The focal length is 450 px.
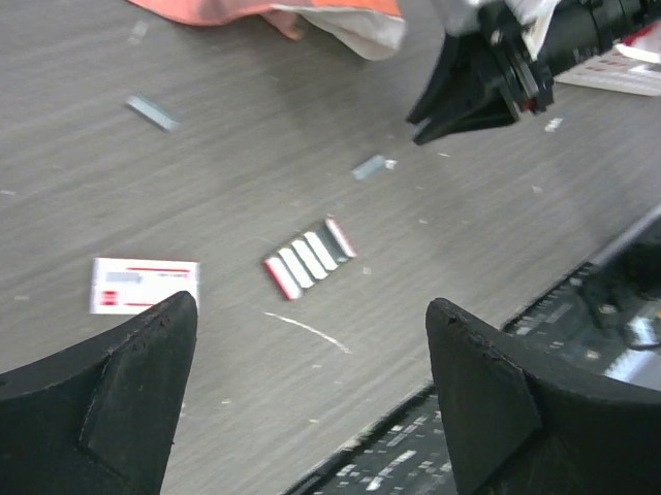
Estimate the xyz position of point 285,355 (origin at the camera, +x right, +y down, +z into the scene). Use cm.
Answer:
(-3.6, 8.6, 35.3)

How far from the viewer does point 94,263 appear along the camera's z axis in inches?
12.13

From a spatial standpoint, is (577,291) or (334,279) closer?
(334,279)

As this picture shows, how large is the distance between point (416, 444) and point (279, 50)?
0.367 metres

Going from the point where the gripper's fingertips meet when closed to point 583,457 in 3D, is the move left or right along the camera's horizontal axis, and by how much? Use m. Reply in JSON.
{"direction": "right", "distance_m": 0.042}

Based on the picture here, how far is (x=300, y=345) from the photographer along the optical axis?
360 millimetres

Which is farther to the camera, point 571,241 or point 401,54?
point 571,241

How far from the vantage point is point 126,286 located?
0.995ft

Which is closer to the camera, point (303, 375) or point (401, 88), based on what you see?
point (303, 375)

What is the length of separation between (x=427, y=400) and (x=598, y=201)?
0.327 meters

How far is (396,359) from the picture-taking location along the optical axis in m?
0.392

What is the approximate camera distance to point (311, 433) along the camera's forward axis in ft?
1.156

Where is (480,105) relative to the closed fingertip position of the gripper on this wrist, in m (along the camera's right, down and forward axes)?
(0.105, -0.111, 0.143)

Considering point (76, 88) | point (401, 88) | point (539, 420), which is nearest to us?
point (539, 420)

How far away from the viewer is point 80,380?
75mm

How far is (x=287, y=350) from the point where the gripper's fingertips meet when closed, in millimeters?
217

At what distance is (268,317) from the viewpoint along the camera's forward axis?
35.2 centimetres

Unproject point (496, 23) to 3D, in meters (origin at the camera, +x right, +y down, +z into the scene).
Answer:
(0.079, -0.108, 0.216)

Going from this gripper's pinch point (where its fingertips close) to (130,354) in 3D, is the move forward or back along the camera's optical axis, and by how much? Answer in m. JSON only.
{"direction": "back", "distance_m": 0.055}

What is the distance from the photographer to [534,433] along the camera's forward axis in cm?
7.6

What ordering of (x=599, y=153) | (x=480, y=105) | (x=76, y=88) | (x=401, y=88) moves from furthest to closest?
(x=599, y=153)
(x=401, y=88)
(x=76, y=88)
(x=480, y=105)

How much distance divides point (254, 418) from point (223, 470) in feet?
0.138

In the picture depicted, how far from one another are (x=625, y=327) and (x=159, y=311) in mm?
544

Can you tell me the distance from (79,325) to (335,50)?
1.048 ft

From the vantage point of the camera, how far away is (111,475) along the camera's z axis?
0.085 meters

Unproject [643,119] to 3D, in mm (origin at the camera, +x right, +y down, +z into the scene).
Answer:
(411, -169, 595)

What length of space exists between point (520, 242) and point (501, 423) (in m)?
0.419
